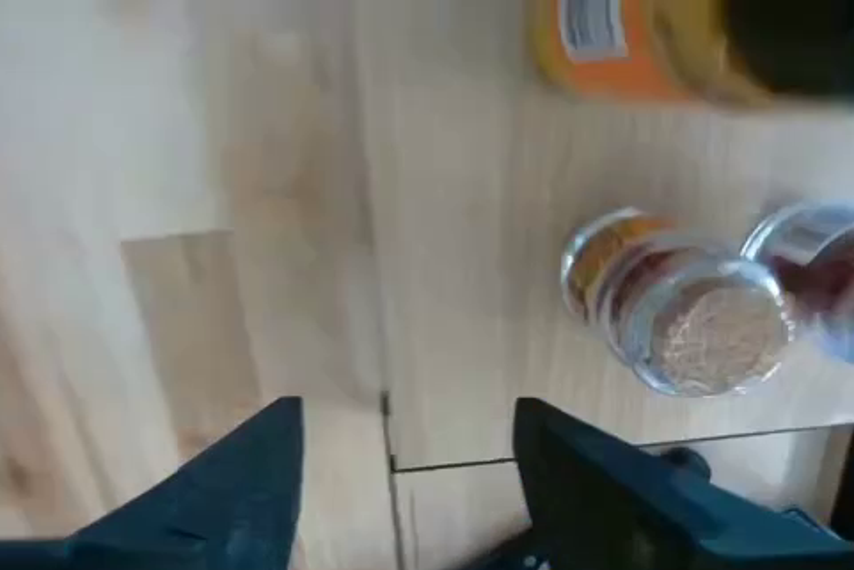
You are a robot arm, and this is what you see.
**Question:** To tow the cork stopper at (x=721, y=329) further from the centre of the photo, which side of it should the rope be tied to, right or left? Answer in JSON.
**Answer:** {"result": "right"}

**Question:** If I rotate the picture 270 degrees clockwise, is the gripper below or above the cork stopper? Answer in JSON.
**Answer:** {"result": "below"}

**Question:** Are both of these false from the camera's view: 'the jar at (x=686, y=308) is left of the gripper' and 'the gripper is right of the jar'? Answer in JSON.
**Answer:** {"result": "yes"}

